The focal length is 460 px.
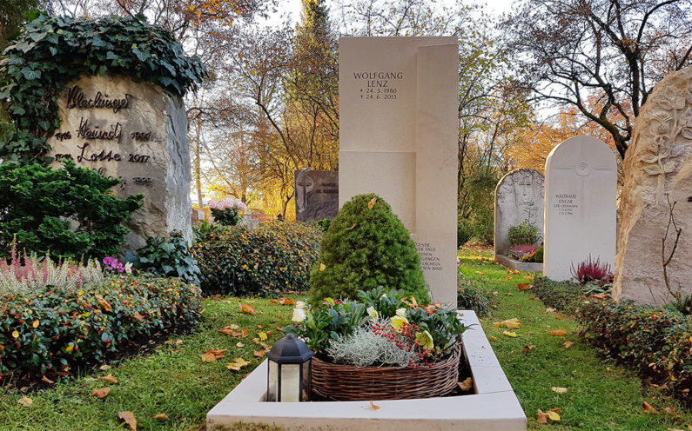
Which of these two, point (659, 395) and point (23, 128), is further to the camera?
point (23, 128)

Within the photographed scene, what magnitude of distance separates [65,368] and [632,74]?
18.7 m

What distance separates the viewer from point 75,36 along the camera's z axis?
19.8ft

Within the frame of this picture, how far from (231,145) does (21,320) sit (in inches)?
912

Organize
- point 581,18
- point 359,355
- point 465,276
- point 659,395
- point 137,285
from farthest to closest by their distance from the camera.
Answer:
point 581,18 > point 465,276 > point 137,285 > point 659,395 > point 359,355

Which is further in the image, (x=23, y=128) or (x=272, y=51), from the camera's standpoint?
(x=272, y=51)

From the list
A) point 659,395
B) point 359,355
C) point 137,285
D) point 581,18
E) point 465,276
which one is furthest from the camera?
point 581,18

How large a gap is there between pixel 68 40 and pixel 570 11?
15.2m

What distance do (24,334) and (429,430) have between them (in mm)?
3164

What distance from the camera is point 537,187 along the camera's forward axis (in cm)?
1337

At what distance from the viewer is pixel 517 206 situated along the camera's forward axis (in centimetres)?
1341

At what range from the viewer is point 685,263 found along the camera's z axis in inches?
189

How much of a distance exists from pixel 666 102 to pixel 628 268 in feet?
6.31

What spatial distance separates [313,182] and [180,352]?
430 inches

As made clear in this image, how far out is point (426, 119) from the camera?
17.2ft

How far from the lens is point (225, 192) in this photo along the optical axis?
2553cm

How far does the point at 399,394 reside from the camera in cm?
237

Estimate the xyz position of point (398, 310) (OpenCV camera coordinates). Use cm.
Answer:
(30, 54, 261)

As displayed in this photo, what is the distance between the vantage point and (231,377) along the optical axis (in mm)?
3783

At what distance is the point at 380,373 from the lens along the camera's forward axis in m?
2.36

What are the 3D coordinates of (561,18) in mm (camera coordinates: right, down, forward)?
(7271, -6641, 15500)

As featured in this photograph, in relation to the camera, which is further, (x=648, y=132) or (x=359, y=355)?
(x=648, y=132)

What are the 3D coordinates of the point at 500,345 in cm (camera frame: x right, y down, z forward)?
(165, 138, 489)
